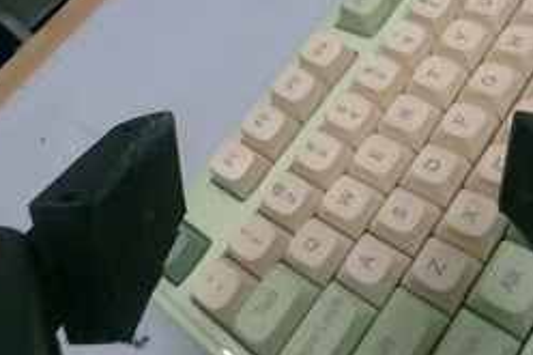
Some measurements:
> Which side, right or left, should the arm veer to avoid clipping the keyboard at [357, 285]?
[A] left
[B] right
A
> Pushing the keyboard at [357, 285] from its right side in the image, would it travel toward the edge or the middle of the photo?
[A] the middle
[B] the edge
A
